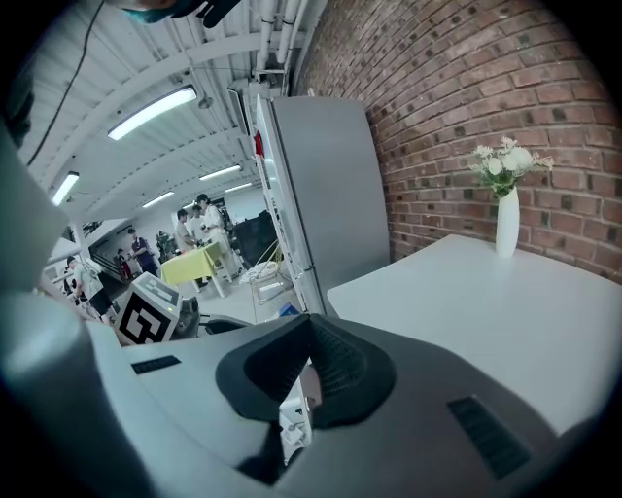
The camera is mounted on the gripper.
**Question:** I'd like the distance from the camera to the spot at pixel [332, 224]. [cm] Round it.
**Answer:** 70

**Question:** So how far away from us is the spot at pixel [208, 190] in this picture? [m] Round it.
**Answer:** 3.47

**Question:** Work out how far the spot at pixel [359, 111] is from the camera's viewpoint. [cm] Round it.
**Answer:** 61

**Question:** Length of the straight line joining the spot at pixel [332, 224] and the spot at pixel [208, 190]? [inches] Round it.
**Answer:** 170

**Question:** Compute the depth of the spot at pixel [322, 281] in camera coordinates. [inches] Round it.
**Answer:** 30

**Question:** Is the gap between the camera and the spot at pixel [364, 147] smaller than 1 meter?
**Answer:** yes

